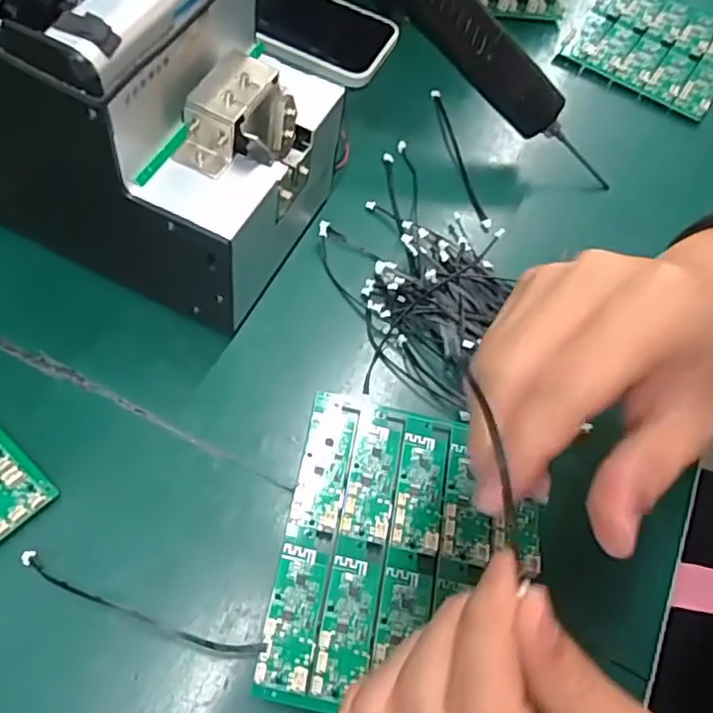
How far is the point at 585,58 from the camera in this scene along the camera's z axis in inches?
20.34

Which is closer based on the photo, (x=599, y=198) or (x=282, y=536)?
(x=282, y=536)

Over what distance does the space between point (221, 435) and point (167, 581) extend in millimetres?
77

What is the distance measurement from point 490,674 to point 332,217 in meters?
0.298

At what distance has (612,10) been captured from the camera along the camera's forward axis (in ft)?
1.804

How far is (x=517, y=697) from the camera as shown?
16.1cm

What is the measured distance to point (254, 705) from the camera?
0.859 feet

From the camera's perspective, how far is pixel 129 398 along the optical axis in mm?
327

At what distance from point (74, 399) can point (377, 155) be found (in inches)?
9.99

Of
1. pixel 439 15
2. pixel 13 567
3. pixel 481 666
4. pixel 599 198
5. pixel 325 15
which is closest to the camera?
pixel 481 666

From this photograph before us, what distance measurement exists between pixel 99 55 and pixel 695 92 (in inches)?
17.80

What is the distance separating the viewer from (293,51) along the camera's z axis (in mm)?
466

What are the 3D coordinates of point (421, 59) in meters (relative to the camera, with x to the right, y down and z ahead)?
(0.045, -0.213, 0.478)

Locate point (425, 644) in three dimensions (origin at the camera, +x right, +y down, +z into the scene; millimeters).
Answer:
(19, 82, 180)

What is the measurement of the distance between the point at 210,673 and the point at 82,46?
0.850ft

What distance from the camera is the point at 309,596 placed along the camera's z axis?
11.23 inches

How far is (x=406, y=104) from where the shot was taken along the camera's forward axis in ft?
1.596

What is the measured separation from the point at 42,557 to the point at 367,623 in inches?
5.92

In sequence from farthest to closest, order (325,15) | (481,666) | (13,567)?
(325,15) → (13,567) → (481,666)

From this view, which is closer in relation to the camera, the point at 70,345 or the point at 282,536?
the point at 282,536

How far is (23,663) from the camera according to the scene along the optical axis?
257 mm

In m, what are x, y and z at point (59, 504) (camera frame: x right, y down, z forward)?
(-0.141, 0.070, 0.291)
